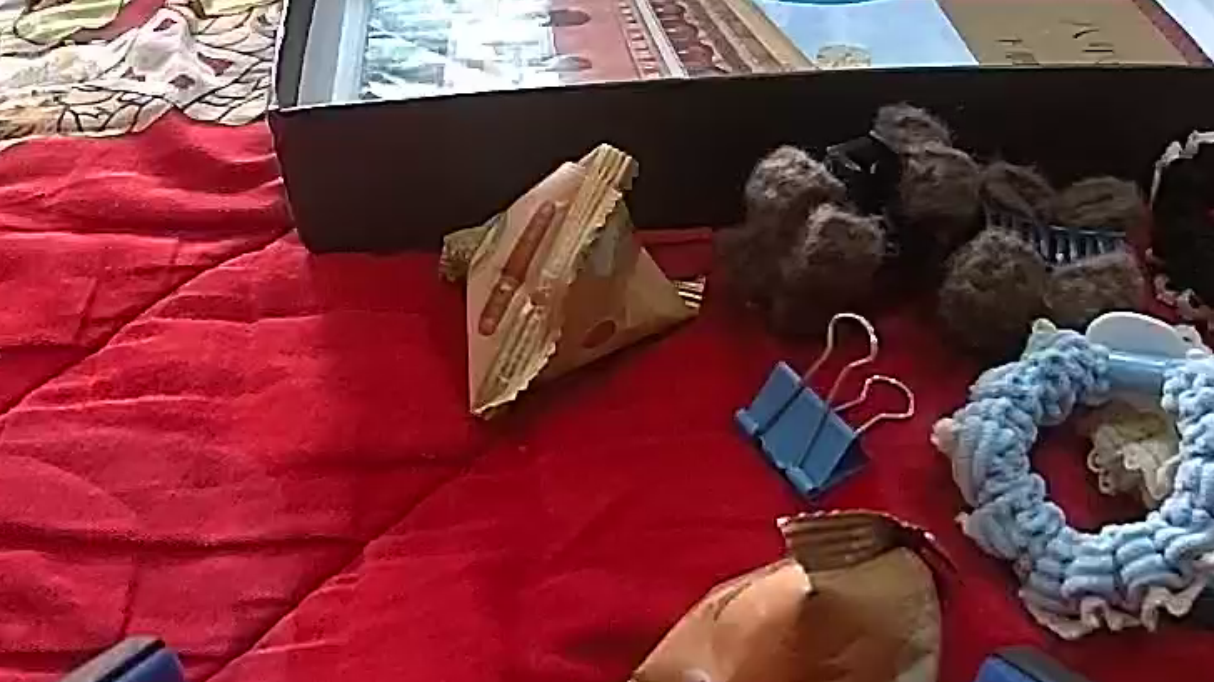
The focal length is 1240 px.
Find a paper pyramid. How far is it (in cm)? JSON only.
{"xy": [566, 279], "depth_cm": 24.2}
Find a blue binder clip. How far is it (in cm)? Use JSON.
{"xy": [816, 421], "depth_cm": 24.1}
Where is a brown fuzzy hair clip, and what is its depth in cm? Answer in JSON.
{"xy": [924, 237], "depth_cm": 26.0}
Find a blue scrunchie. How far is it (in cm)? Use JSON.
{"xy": [1108, 479], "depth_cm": 22.5}
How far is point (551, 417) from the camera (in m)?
0.250
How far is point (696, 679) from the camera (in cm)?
18.8
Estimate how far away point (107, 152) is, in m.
0.326
